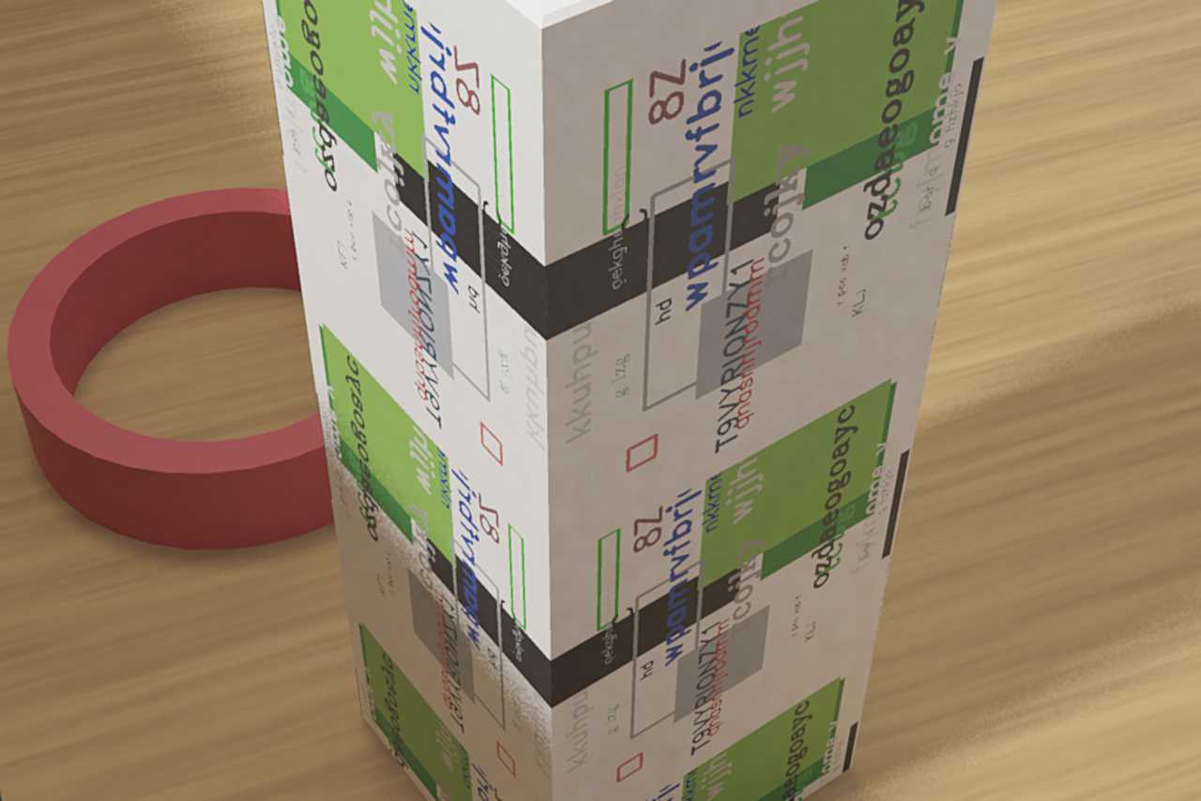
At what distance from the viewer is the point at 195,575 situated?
382mm

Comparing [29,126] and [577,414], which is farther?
[29,126]

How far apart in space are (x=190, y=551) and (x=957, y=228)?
0.691ft

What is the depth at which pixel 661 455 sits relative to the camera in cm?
24.3

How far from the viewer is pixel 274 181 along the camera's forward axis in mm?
477

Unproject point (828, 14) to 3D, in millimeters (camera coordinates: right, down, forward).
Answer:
(26, -45, 209)

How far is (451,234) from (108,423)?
0.180m

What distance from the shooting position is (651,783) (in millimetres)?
300

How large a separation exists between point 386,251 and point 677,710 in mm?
94

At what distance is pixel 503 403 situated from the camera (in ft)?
0.760

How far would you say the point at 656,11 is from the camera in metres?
0.192

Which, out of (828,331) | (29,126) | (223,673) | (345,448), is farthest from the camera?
(29,126)

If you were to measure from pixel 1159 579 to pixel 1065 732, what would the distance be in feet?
0.156

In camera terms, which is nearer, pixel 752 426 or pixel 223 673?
pixel 752 426

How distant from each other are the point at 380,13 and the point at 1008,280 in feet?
0.890

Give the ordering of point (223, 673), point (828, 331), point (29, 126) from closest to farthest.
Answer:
point (828, 331)
point (223, 673)
point (29, 126)

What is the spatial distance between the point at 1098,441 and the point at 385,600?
0.601ft

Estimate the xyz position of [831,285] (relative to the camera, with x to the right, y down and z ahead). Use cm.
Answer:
(3.1, -1.5, 24.4)

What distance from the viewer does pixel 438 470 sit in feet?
0.858

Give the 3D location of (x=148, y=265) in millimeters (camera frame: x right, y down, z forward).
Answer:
(-107, -32, 431)

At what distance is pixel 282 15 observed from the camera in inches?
9.35

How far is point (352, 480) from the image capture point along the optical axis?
29.7 centimetres
